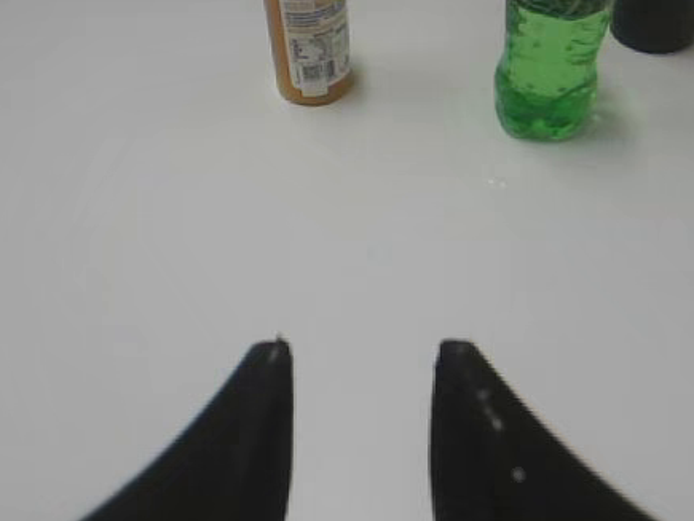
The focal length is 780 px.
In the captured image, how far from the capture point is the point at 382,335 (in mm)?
408

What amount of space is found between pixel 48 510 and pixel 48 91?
297 millimetres

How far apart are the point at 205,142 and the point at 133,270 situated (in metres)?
0.106

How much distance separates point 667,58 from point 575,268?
20.8 centimetres

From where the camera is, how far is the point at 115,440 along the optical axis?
0.376m

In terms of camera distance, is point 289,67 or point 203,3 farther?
point 203,3

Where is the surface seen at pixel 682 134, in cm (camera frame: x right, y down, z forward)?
(21.1, -8.0, 49.2)

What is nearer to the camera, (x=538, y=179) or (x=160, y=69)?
(x=538, y=179)

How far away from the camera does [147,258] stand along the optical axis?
0.442m

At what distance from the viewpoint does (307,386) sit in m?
0.391

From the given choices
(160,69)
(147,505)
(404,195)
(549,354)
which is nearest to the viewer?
(147,505)

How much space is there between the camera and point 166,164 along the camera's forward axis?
48.8 cm

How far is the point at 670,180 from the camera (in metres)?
0.468

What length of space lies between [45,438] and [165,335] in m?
0.073

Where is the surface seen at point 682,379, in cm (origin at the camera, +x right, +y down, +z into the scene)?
(16.1, 5.7, 38.6)

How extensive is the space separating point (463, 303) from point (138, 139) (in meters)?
0.237

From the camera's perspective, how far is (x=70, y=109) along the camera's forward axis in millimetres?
522

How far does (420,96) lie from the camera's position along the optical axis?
1.721ft

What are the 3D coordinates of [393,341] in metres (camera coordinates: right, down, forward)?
(0.024, 0.041, 0.406)

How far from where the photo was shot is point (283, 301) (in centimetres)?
42.2

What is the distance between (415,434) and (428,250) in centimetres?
10.9

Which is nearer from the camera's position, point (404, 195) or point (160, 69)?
point (404, 195)

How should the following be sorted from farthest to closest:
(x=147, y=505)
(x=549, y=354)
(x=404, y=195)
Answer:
(x=404, y=195)
(x=549, y=354)
(x=147, y=505)
